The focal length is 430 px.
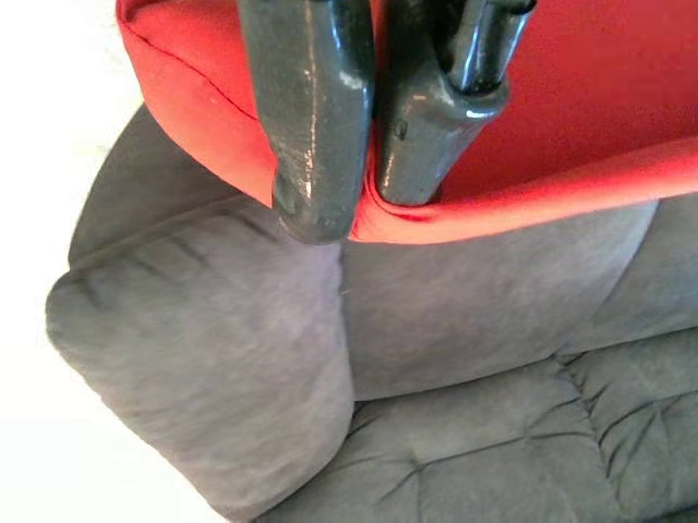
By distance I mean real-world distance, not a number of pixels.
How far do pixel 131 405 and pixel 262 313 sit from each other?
0.159 metres

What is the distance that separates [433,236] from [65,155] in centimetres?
90.1

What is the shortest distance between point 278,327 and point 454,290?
0.891ft

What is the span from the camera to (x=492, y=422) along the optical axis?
2.742 ft

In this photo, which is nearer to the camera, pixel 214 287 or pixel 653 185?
pixel 653 185

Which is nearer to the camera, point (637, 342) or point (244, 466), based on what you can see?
point (244, 466)

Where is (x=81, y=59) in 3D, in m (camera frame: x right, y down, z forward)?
(-0.430, -0.319, 0.677)

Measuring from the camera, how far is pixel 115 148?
52.1cm

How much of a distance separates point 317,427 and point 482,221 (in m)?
0.596

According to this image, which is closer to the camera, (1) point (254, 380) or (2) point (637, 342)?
(1) point (254, 380)

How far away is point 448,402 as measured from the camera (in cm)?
83.4

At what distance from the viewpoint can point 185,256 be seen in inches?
13.55

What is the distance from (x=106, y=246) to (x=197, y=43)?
12.66 inches

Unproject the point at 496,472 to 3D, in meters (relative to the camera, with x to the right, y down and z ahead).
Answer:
(0.267, 0.394, 0.805)

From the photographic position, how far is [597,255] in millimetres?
625

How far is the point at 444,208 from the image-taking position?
80 millimetres

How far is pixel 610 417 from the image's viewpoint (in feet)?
2.904

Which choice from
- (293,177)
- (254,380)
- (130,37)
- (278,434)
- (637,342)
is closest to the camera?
(293,177)

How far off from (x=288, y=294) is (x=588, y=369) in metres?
0.789

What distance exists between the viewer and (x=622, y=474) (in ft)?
2.789

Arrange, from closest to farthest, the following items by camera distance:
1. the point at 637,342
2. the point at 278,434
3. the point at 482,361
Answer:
1. the point at 278,434
2. the point at 482,361
3. the point at 637,342

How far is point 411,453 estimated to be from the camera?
2.618 ft

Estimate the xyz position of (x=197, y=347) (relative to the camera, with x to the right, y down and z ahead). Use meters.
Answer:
(-0.132, 0.073, 0.368)
